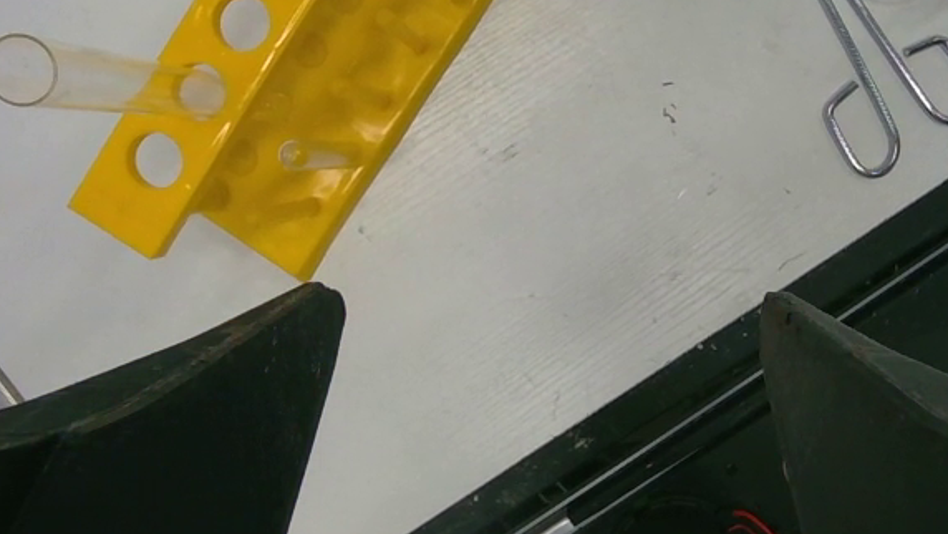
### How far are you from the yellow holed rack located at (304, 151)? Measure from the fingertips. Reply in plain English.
The distance from the fingertips to the yellow holed rack is 17.5 centimetres.

